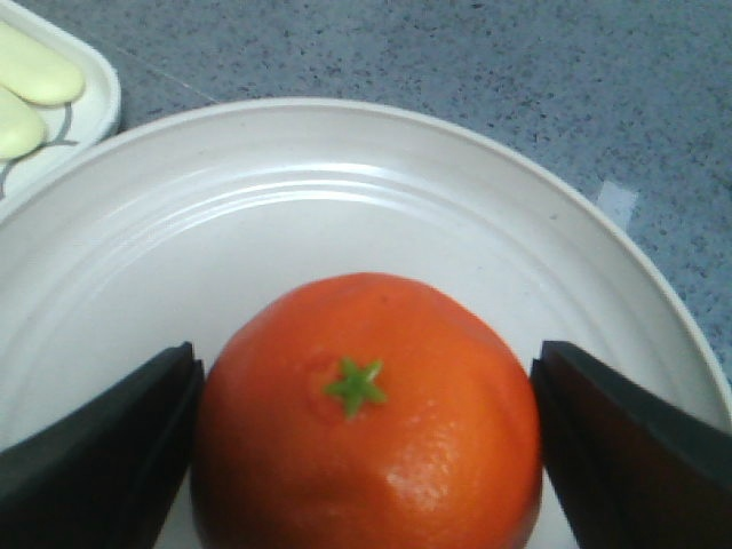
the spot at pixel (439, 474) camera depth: 8.6 centimetres
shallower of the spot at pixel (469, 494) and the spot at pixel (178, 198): the spot at pixel (469, 494)
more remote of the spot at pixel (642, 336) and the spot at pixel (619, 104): the spot at pixel (619, 104)
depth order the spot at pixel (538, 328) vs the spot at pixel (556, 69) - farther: the spot at pixel (556, 69)
